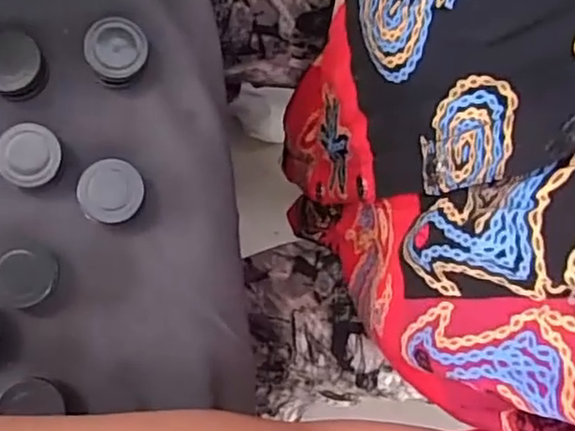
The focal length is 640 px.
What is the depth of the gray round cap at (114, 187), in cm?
32.4
